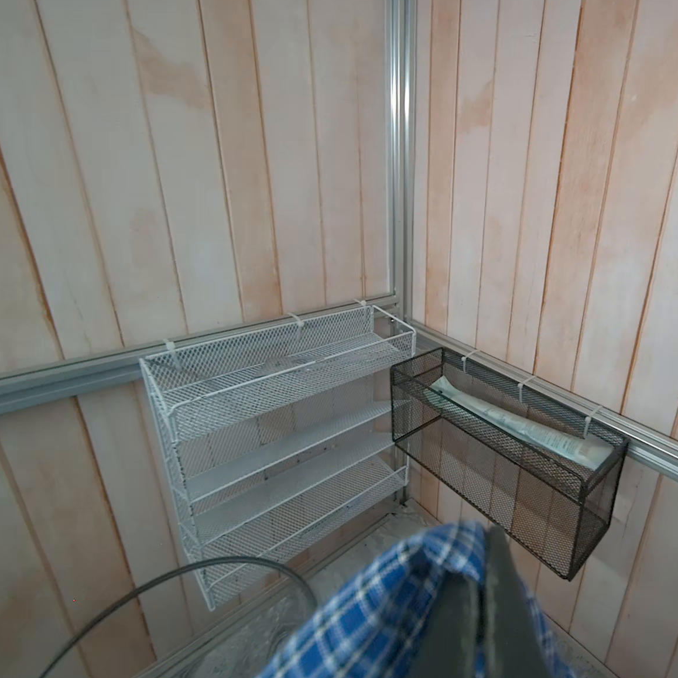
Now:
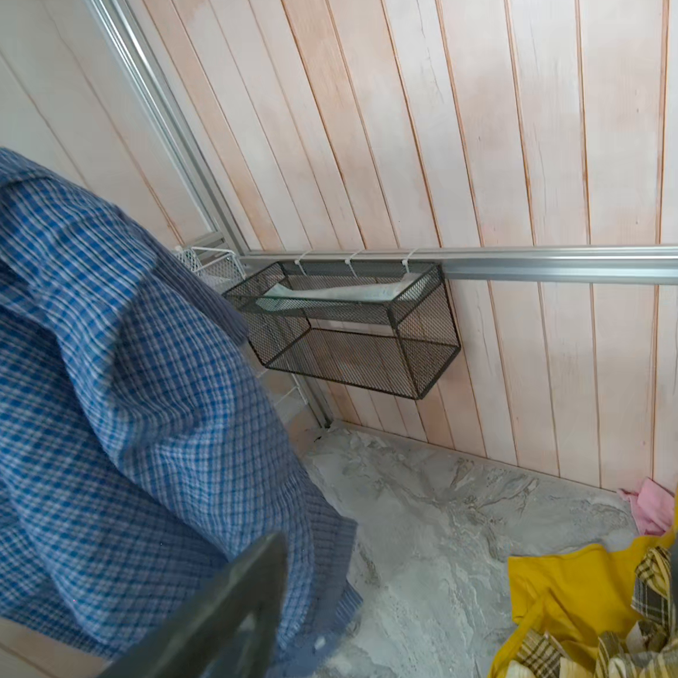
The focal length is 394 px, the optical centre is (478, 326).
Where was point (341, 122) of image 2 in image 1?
[568, 263]
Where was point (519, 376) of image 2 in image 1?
[653, 576]
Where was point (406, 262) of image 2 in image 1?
[589, 419]
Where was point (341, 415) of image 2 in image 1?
[419, 496]
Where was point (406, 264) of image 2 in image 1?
[587, 422]
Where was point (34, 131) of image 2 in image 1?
[304, 177]
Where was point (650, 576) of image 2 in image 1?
out of view
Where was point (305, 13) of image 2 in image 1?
[581, 169]
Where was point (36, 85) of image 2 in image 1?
[322, 143]
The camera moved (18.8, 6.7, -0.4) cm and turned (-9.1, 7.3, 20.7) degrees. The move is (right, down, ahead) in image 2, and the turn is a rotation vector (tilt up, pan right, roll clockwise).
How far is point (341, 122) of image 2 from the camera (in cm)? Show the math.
Same point in image 1: (568, 263)
Lens distortion: small, but non-square pixels can throw off triangulation
Estimated depth: about 52.2 cm
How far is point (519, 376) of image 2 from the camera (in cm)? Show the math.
Same point in image 1: (653, 576)
Lens distortion: small, but non-square pixels can throw off triangulation
Estimated depth: about 61.3 cm
